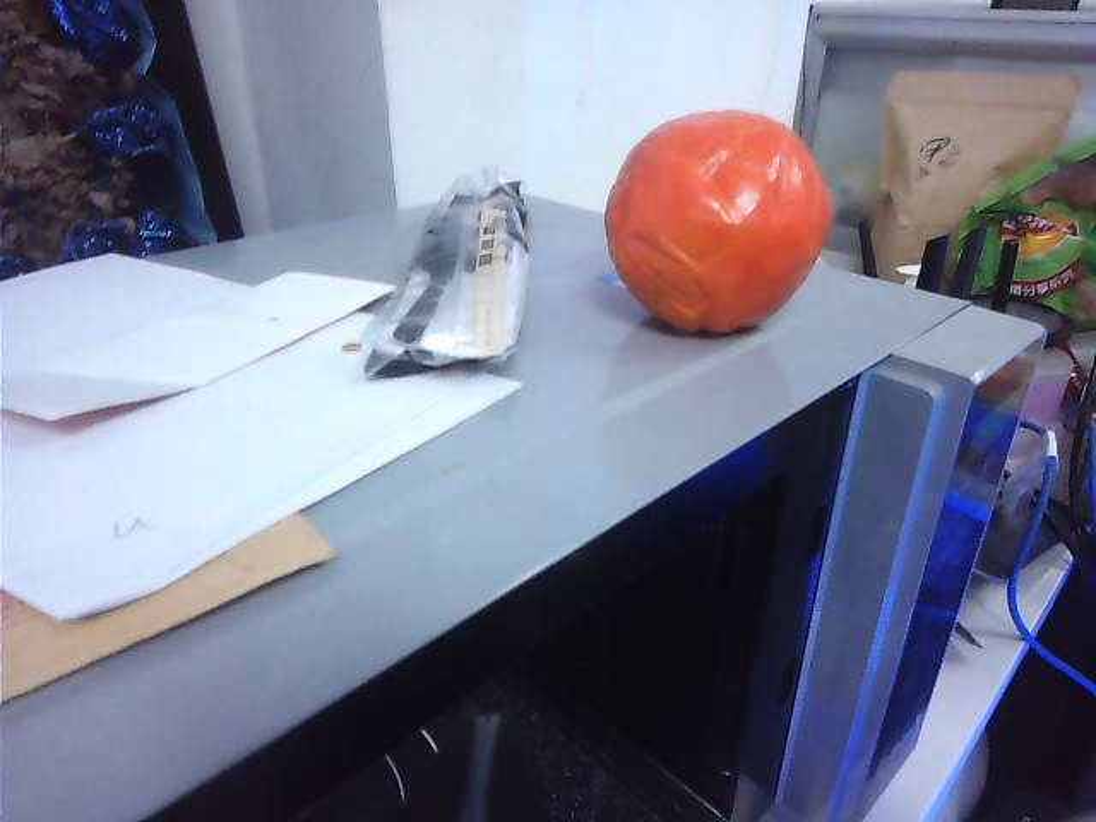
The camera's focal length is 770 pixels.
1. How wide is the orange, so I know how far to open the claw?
7.3 centimetres.
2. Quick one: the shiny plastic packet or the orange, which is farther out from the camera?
The shiny plastic packet.
